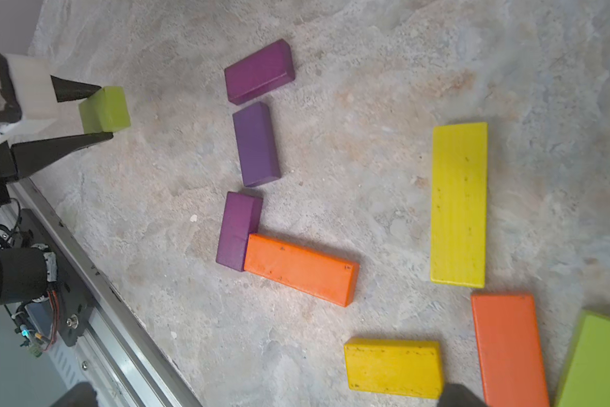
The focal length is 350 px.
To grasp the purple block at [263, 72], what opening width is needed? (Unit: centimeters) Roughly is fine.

approximately 3 centimetres

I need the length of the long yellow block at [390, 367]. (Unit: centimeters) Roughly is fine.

approximately 6 centimetres

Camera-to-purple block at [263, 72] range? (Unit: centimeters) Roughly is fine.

approximately 29 centimetres

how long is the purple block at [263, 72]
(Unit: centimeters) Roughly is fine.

approximately 6 centimetres

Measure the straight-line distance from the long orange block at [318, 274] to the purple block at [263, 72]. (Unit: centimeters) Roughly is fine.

approximately 16 centimetres

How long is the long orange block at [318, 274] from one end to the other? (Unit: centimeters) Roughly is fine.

approximately 9 centimetres

